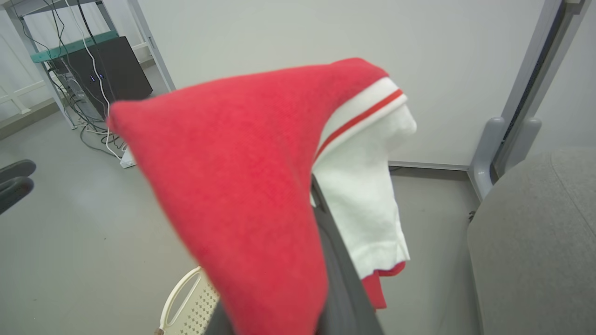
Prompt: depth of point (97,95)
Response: 1.509 metres

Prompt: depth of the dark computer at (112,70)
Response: 1.617 metres

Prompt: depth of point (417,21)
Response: 0.472 metres

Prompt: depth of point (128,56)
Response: 1.749 metres

